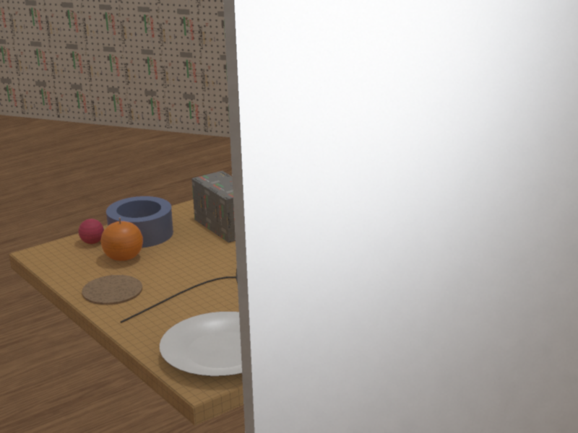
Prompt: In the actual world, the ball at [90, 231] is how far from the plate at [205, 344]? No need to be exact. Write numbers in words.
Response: forty centimetres

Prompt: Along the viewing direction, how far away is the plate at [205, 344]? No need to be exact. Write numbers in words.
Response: one hundred forty-seven centimetres

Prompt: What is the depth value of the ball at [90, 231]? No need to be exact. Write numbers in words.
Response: one hundred seventy-six centimetres

